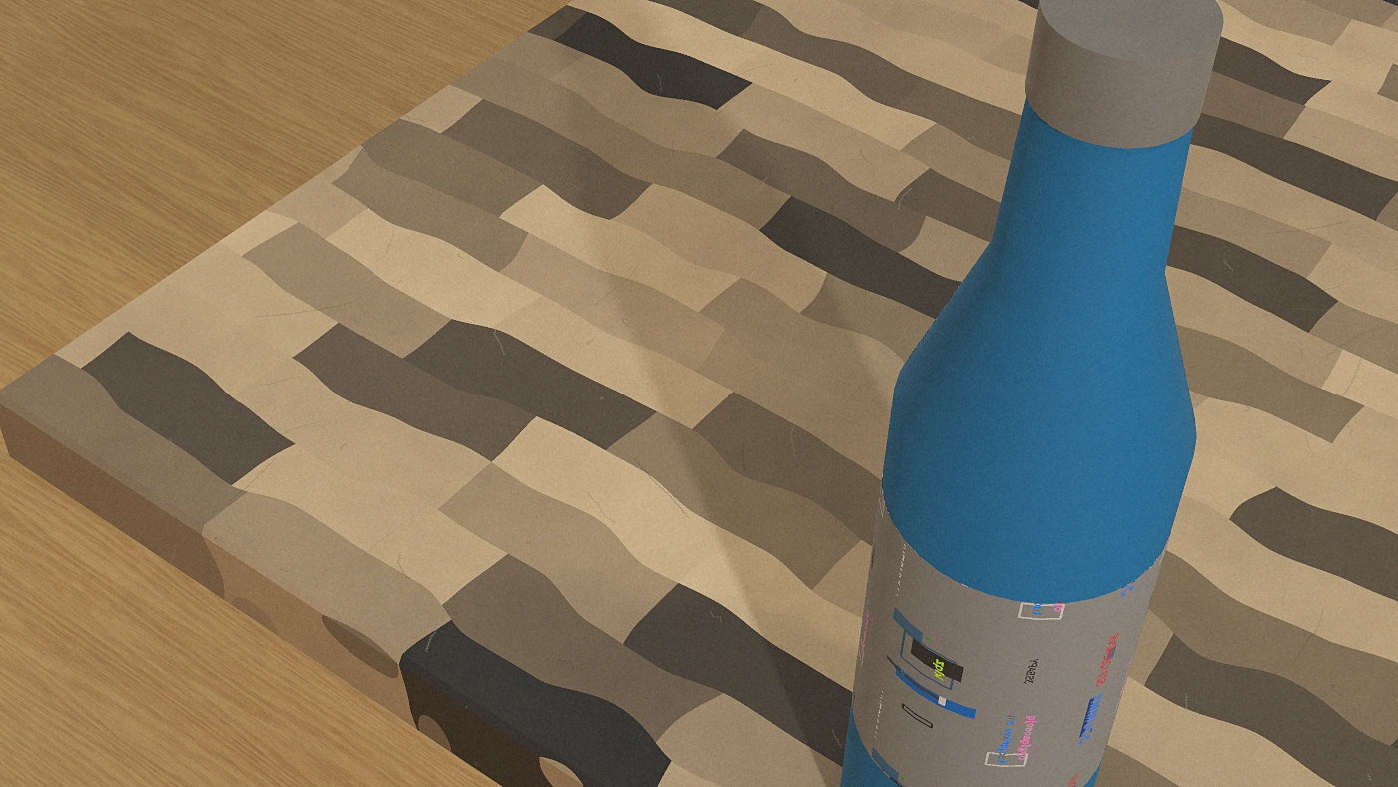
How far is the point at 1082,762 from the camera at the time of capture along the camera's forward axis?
1.359ft

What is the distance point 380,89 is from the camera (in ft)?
5.765

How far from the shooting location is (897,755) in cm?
41.8

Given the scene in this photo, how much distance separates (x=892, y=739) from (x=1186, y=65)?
178 mm

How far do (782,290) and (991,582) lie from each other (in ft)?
0.832

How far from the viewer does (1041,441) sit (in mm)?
344

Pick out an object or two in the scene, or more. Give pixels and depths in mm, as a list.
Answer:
- bottle (1041,429): 343 mm

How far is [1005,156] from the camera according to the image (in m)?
0.661

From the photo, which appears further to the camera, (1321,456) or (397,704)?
(1321,456)

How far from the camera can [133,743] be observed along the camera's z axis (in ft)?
4.018

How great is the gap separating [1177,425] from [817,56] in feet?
1.235

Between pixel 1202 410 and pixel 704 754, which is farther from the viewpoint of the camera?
pixel 1202 410

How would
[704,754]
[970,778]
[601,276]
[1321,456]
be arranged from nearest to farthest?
[970,778], [704,754], [1321,456], [601,276]

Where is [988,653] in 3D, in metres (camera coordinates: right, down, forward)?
(0.059, 0.053, 0.379)

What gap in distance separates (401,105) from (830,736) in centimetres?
134.4

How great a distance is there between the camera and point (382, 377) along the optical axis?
573 mm

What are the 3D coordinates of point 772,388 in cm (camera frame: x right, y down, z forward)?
(2.2, -0.2, 57.4)

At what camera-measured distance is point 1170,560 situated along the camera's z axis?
1.731 feet
